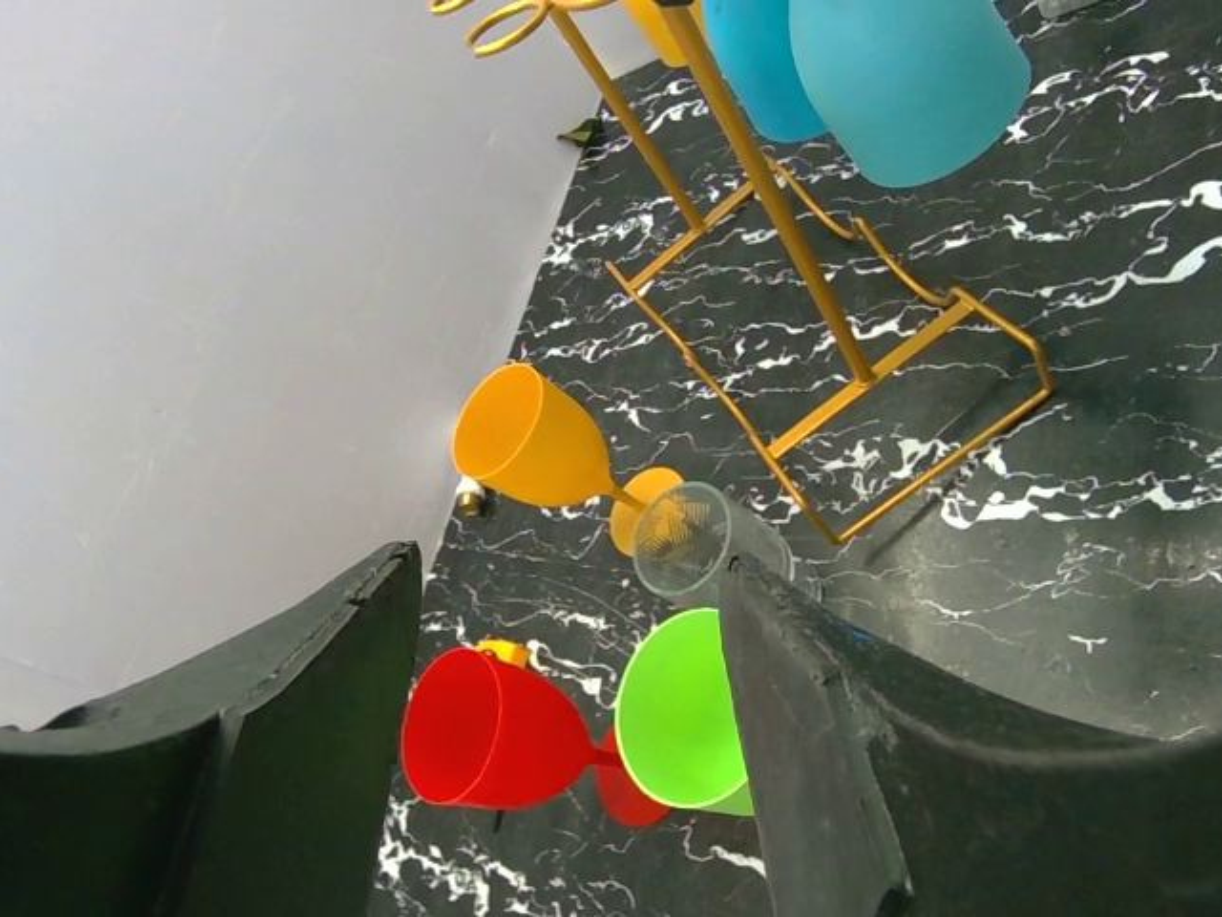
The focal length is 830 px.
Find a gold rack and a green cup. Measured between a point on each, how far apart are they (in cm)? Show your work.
Gold rack: pixel (955, 304), depth ≈ 52.7 cm
Green cup: pixel (674, 705), depth ≈ 39.2 cm
Offset in the image plane ≈ 29.3 cm
Depth offset = 52.7 − 39.2 = 13.5 cm
Straight-line distance = √(offset in the image plane² + depth offset²) = √(29.3² + 13.5²) = 32.3 cm
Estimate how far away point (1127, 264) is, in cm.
46.9
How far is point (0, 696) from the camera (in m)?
0.578
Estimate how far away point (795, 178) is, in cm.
68.8
